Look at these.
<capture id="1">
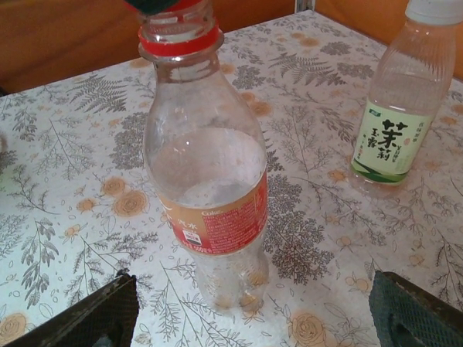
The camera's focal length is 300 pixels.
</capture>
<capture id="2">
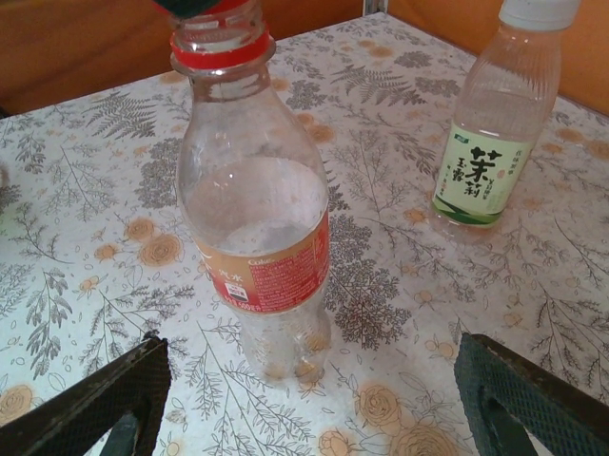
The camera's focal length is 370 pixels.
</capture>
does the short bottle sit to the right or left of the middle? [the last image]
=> right
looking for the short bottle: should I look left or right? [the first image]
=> right
